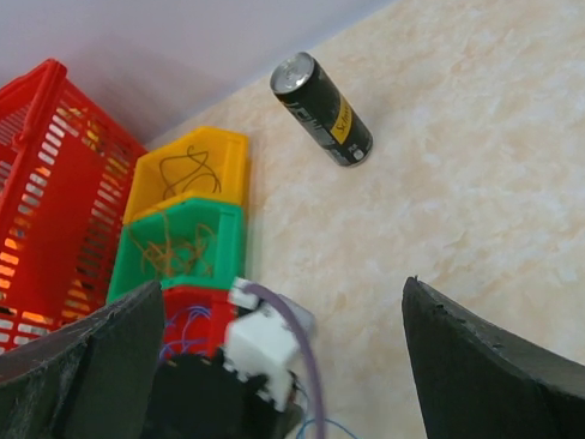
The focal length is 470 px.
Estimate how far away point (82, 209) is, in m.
0.661
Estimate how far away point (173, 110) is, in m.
0.863
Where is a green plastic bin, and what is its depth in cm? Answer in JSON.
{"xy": [225, 251], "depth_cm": 59.0}
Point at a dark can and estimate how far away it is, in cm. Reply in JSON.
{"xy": [302, 86], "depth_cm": 47.4}
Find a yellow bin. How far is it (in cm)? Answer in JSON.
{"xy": [204, 164], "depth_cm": 71.6}
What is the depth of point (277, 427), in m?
0.340
